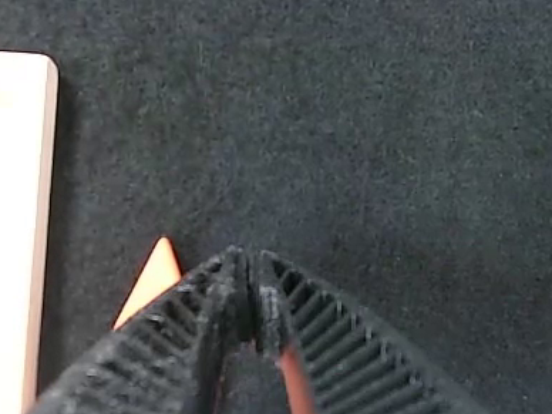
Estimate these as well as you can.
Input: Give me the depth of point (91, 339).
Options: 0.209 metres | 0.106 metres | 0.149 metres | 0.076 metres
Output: 0.149 metres
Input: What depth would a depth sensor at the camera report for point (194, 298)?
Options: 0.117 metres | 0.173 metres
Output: 0.117 metres
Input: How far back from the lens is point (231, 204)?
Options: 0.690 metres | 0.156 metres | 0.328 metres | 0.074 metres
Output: 0.156 metres
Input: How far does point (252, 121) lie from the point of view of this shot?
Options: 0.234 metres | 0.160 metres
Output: 0.160 metres
